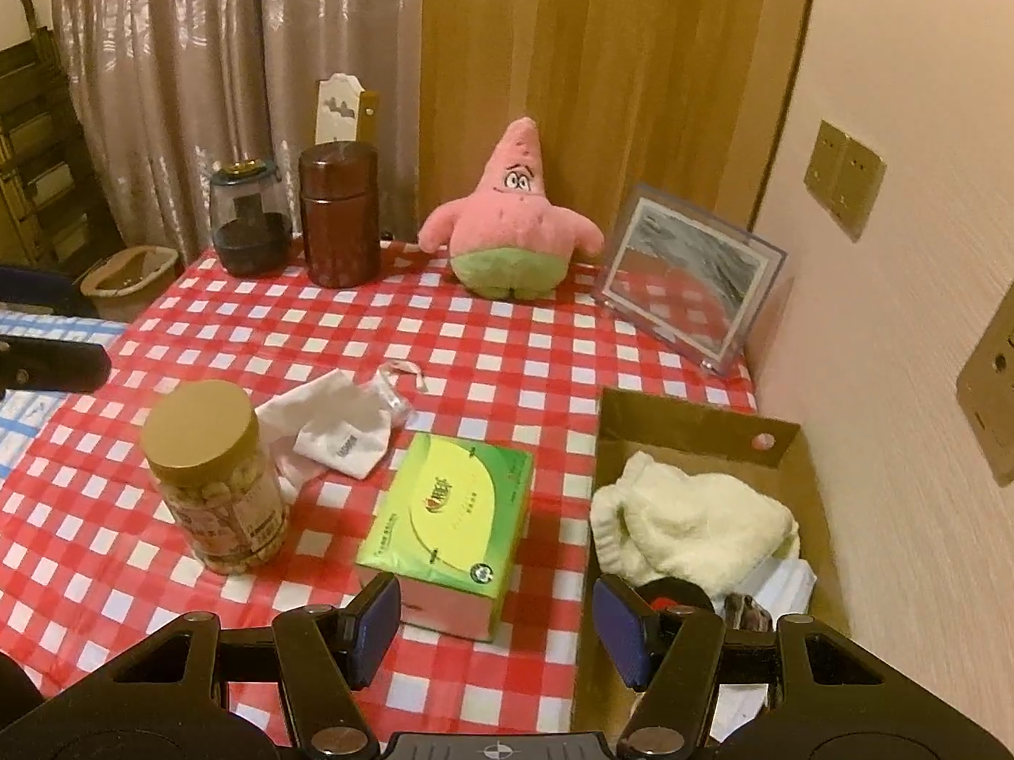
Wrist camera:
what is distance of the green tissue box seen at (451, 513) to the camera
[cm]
36.1
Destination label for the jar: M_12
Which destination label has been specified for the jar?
The destination label specified for the jar is M_12.
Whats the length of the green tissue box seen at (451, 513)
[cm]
14.1
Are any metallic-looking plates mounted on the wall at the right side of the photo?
Yes, there are.
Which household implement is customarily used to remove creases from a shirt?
A clothes iron.
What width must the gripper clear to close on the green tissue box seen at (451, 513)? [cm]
9.8
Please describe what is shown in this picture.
A gripper is positioned over a table with a red and white checkered cloth, which holds a pink starfish plush, a jar with a gold lid, a green and yellow packet, a picture frame and an open box of assorted items.
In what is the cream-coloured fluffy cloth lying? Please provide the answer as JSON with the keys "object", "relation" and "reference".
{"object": "cream fluffy cloth", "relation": "in", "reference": "open cardboard box"}
